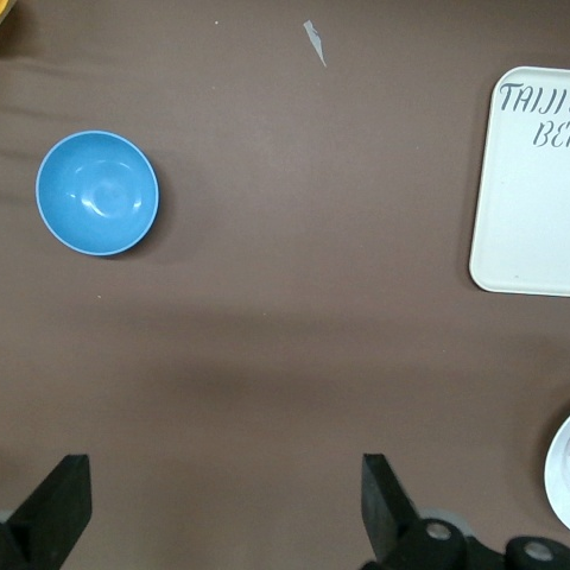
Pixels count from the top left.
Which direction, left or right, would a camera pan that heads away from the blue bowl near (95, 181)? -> Right
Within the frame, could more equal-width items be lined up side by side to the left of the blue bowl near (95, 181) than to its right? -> No
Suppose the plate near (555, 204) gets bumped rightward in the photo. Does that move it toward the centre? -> No
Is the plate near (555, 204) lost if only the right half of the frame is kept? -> No
